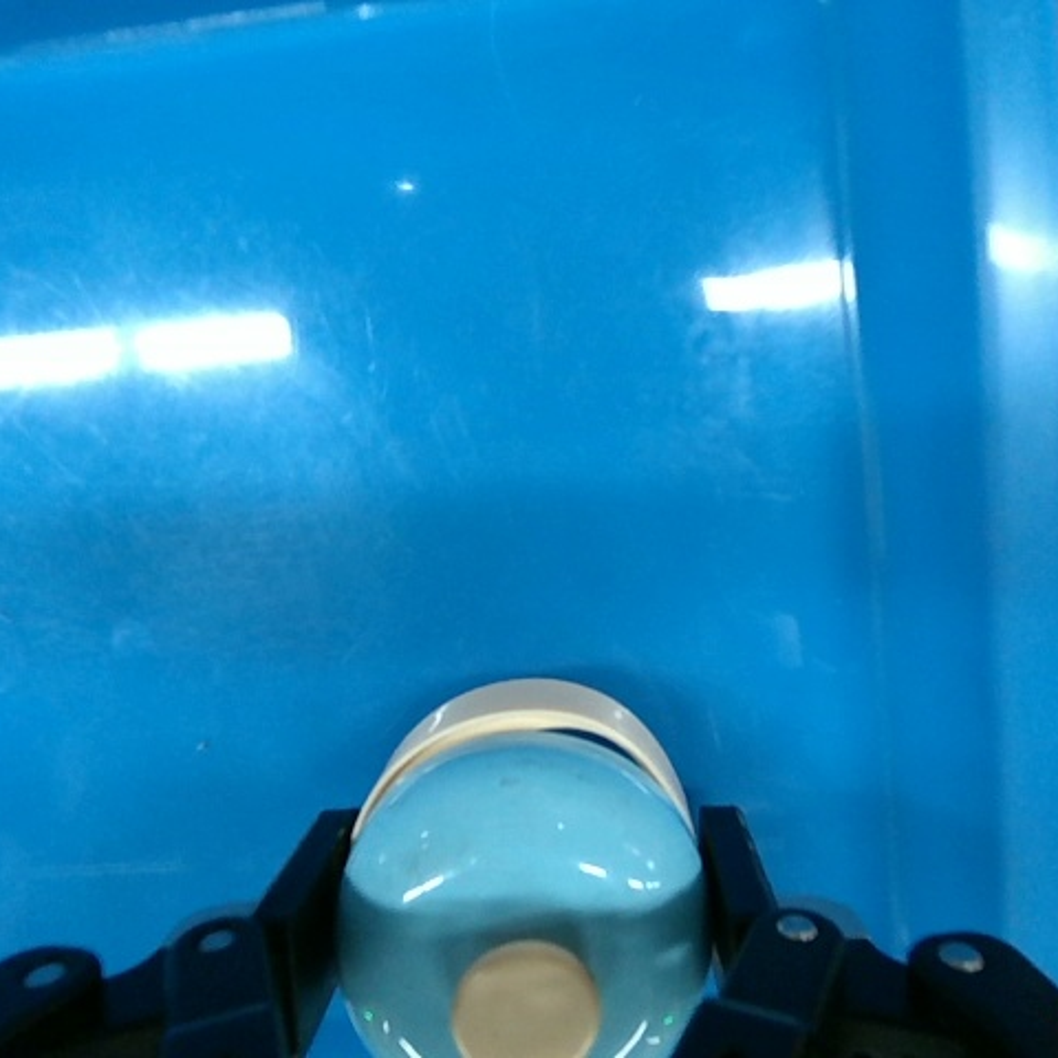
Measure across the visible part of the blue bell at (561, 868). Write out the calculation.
Real size ~ 5.2 cm
Opposite edges: (344, 868), (702, 868)
Apparent size = 702 - 344 = 358 px
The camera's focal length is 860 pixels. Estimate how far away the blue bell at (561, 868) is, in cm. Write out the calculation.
Distance from the camera = focal length * real size / apparent size = 860 * 5.2 / 358 = 12.5 cm
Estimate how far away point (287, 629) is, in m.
0.17
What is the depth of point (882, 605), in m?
0.15
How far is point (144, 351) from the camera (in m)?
0.16
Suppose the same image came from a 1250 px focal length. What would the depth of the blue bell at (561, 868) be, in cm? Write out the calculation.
Distance from the camera = focal length * real size / apparent size = 1250 * 5.2 / 358 = 18.2 cm
